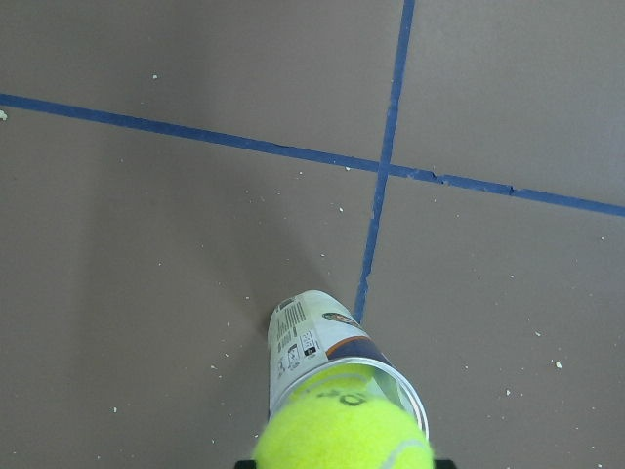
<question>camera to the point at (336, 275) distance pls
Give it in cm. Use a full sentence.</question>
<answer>Relative to the camera, the point at (336, 275) sits at a depth of 41.9 cm.</answer>
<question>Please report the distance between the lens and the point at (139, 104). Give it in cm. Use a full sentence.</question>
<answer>The distance between the camera and the point at (139, 104) comes out to 39.2 cm.</answer>
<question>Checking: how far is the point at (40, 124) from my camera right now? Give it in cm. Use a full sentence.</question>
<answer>From the viewpoint of this photo, the point at (40, 124) is 38.5 cm away.</answer>
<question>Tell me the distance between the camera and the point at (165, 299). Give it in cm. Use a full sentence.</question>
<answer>From the lens, the point at (165, 299) is about 40.4 cm away.</answer>
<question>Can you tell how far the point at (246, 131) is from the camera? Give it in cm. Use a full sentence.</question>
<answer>Judging by eye, the point at (246, 131) is 40.3 cm from the camera.</answer>
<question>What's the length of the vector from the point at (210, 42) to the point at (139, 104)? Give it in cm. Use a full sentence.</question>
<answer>The point at (210, 42) and the point at (139, 104) are 8.2 cm apart.</answer>
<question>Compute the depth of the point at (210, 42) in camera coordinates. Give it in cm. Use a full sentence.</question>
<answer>Seen from the camera, the point at (210, 42) lies at a depth of 39.5 cm.</answer>
